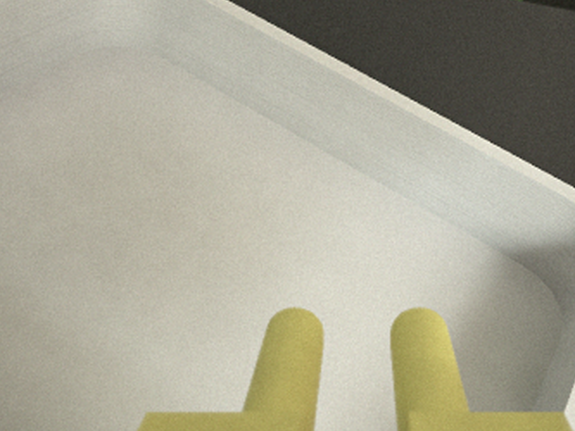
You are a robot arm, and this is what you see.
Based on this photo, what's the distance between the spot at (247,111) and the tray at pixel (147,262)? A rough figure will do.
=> approx 8 centimeters
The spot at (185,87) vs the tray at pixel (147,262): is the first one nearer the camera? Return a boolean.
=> false
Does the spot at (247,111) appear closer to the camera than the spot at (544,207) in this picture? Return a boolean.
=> false
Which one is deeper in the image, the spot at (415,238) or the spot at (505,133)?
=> The spot at (505,133) is deeper.
